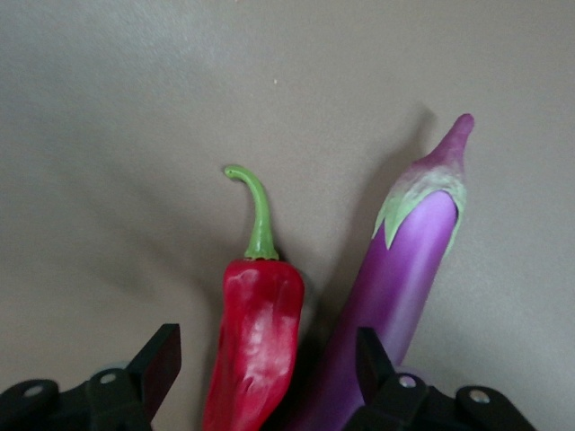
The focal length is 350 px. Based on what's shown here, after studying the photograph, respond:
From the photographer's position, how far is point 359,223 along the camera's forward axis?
7.40 inches

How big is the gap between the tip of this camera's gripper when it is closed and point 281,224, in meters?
0.063

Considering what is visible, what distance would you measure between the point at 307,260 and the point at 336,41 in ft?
0.373

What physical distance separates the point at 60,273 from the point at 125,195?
0.180ft

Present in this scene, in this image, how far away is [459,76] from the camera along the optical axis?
0.181 metres

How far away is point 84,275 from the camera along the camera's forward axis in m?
0.183

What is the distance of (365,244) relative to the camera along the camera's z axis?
0.190m

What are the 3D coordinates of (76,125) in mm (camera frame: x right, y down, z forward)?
(-107, -47, 172)

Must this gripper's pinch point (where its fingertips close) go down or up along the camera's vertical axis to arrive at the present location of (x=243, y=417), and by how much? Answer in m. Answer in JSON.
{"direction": "down", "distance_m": 0.022}

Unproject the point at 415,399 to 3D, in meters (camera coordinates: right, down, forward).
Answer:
(0.036, 0.052, 0.100)

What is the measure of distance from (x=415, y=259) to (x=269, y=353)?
7.5 cm

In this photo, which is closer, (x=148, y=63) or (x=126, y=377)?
(x=126, y=377)

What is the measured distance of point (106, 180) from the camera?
0.177 m

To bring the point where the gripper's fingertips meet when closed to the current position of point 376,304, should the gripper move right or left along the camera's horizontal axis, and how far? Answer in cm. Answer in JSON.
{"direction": "right", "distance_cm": 4.8}

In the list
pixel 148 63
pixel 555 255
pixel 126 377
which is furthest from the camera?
pixel 555 255

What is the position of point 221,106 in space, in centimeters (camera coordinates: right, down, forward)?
(-3.5, -5.7, 17.5)

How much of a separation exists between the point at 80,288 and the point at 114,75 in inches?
4.39

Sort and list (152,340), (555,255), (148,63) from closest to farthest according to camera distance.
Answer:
(152,340)
(148,63)
(555,255)

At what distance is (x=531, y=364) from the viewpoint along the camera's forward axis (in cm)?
20.8

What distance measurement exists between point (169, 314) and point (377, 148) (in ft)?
0.470

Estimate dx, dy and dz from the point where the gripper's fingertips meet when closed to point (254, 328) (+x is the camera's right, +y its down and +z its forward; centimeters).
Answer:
(-0.5, -1.5, -1.5)

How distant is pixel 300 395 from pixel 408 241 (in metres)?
0.093

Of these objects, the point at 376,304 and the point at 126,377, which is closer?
the point at 126,377

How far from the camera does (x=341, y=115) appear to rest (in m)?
0.180

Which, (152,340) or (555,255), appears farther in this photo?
(555,255)

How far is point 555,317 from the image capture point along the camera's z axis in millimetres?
205

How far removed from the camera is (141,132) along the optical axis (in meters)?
0.175
